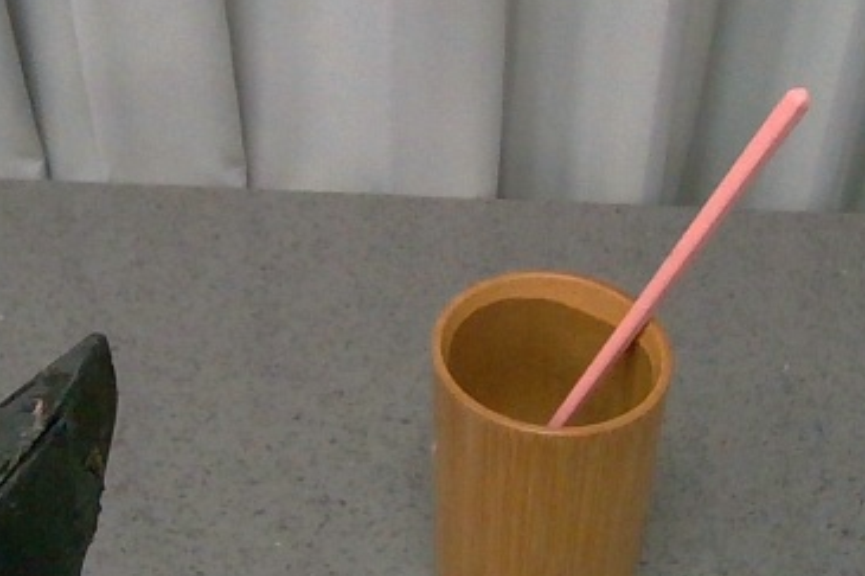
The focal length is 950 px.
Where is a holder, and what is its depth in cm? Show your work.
Position in the image: (548, 484)
Edges: (437, 469), (652, 469)
Span in pixels = 652 - 437 = 215 px
Physical span ≈ 7.4 cm
Depth = focal length × physical span / span in pixels = 950 × 7.4 / 215 = 32.7 cm
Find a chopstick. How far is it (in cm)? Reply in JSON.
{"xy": [683, 257], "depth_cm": 31.4}
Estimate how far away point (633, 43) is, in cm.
59.0
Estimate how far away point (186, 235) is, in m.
0.599
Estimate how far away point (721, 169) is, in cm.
67.4
